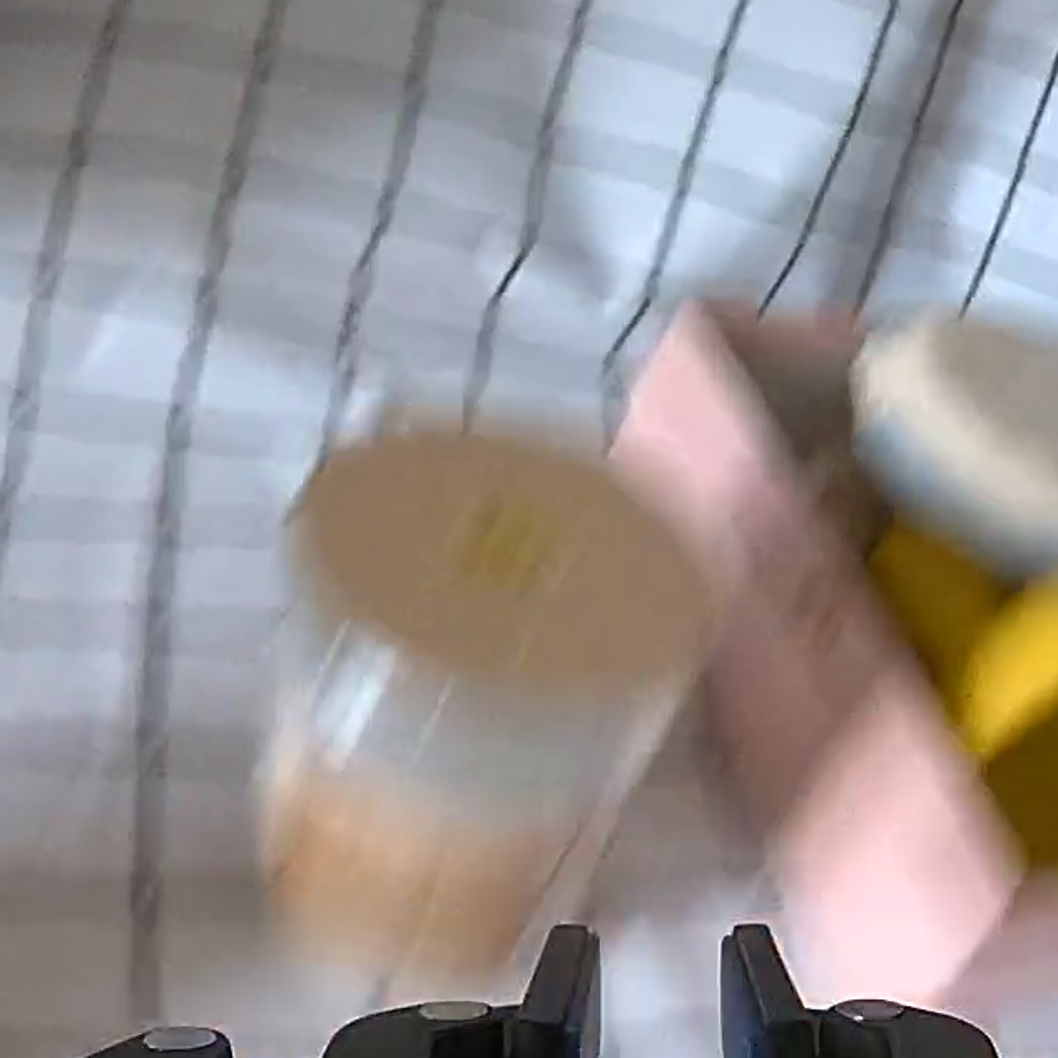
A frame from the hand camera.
Query: Should a person facing the camera turn right to look at the pink box at (x=896, y=864)?
Result: no
Query: Swinging the camera to the right, is the pink box at (x=896, y=864) lost from view earlier or later than the middle of the current shot?
Result: later
